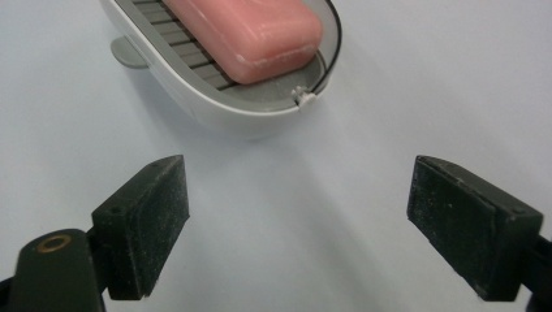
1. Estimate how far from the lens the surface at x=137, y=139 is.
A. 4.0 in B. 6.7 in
B
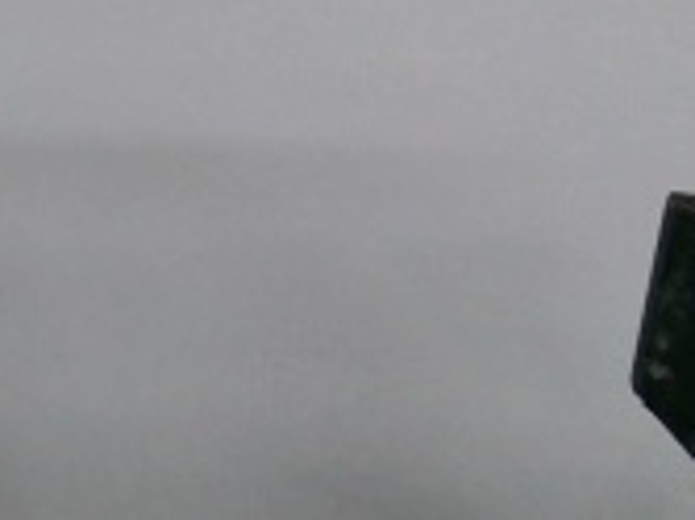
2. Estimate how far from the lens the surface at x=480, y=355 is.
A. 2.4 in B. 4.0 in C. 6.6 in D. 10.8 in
C
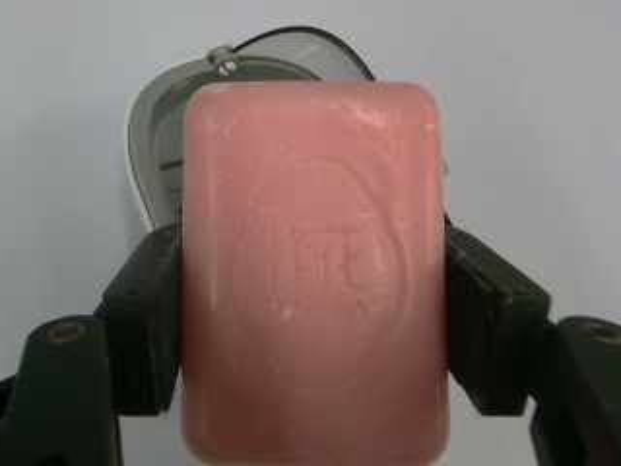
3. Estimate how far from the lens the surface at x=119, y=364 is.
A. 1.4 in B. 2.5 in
B
